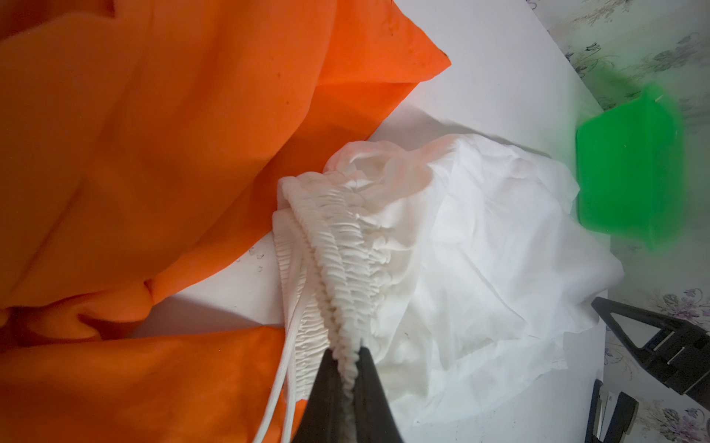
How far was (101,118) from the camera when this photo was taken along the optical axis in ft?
0.273

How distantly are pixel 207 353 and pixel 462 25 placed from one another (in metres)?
0.390

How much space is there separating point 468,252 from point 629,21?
508 mm

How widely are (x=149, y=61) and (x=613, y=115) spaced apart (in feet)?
2.106

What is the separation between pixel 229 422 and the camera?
5.10 inches

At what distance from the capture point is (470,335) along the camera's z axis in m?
0.279

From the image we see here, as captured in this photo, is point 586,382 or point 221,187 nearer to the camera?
point 221,187

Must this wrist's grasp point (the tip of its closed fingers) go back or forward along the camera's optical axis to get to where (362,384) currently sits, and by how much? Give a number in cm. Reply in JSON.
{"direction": "back", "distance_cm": 2.2}

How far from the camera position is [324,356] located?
0.280 feet

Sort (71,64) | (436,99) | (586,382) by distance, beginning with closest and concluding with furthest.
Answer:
(71,64)
(436,99)
(586,382)

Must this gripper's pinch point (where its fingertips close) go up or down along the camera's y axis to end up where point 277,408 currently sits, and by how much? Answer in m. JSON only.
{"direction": "down", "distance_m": 0.063}

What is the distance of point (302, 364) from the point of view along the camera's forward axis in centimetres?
15.8

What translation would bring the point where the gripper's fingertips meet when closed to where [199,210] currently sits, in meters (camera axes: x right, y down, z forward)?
(-0.067, -0.054, 0.014)

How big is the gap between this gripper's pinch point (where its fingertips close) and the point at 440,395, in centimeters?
22.6

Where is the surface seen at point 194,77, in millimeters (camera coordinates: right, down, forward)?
(-66, -55, 104)

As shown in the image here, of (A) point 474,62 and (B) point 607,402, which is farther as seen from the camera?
(B) point 607,402

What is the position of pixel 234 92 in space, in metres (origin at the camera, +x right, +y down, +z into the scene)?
(-0.052, -0.053, 0.110)

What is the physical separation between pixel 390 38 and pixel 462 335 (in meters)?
0.277

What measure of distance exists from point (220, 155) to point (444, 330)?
0.250m

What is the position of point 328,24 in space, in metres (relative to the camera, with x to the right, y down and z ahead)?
(-0.013, -0.102, 0.139)

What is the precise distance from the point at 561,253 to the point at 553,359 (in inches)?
6.71

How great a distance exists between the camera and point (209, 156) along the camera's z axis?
10.7 cm

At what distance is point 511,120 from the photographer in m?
0.353

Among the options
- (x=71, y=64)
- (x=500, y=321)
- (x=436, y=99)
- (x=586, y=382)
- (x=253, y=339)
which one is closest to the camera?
(x=71, y=64)

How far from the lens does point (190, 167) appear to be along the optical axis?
0.342 feet

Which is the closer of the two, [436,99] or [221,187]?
[221,187]

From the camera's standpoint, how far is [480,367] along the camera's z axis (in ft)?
0.986
